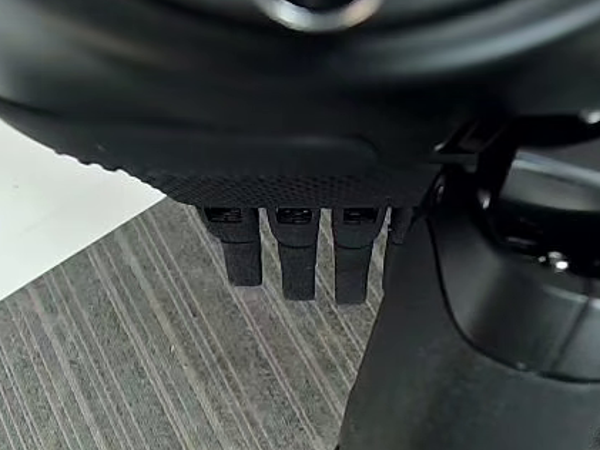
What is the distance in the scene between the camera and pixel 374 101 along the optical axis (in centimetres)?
5.5

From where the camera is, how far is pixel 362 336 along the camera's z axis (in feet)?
1.689

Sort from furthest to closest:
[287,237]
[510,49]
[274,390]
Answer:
[274,390] > [287,237] > [510,49]

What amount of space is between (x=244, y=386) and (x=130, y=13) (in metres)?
0.536

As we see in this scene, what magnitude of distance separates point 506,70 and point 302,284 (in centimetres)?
13.9

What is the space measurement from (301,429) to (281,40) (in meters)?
0.527

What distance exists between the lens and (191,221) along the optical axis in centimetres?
61.3

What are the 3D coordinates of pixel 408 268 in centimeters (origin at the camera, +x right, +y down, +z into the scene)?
(1.6, 0.7, 6.3)

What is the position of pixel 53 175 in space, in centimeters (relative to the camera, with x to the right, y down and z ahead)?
(-27.8, -5.2, 52.7)

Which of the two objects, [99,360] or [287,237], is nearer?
[287,237]

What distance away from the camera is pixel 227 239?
0.139m

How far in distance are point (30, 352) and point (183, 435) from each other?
256 millimetres

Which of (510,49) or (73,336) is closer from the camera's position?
(510,49)

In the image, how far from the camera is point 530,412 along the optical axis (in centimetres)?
5.1

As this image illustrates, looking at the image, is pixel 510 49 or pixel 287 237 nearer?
pixel 510 49

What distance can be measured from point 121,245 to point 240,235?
54.8 cm

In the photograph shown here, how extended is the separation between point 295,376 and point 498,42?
518mm

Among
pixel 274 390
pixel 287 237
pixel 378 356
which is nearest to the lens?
pixel 378 356

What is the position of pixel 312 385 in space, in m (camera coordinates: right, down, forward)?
(0.016, 0.199, 0.514)

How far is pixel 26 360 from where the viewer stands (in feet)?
2.017

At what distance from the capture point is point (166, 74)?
0.179 feet

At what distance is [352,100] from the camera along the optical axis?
5.5 cm

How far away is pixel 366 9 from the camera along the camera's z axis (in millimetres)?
50
